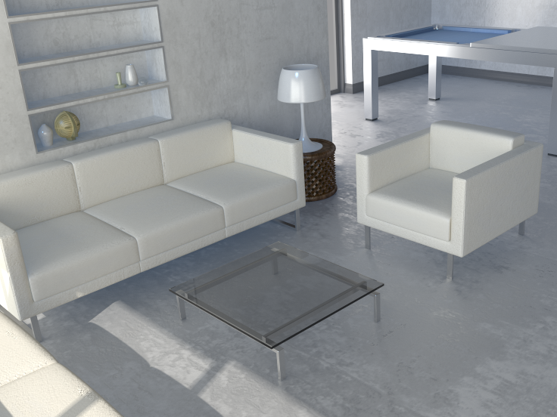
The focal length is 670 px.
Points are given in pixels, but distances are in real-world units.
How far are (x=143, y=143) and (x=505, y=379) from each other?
2.49 m

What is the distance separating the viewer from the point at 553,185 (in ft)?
15.8

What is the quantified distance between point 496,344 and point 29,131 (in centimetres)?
277

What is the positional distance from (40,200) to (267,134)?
4.77 feet

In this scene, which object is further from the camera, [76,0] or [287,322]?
[76,0]

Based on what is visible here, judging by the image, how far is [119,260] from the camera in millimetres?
3481

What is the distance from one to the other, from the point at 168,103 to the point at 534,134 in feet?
11.2

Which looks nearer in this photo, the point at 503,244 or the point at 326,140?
the point at 503,244

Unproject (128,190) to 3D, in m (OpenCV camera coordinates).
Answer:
(-0.91, -0.11, 4.12)

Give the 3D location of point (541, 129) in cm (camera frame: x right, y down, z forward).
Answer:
(244, -73, 614)

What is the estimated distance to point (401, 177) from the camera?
4.07 metres

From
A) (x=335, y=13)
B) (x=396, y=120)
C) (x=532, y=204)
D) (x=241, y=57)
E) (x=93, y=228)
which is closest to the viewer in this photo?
(x=93, y=228)

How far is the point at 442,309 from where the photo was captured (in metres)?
3.33

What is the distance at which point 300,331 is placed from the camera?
2897mm

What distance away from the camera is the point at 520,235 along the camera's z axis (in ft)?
13.3

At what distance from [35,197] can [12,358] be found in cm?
141

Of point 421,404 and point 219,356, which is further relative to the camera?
point 219,356

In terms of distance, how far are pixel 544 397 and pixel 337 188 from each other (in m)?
2.58

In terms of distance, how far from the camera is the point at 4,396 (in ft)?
7.57

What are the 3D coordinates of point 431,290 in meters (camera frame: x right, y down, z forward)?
(0.81, 0.44, 3.52)

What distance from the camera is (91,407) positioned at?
7.27ft

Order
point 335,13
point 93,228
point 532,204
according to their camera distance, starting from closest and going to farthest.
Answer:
point 93,228 < point 532,204 < point 335,13

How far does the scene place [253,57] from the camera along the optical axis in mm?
4818
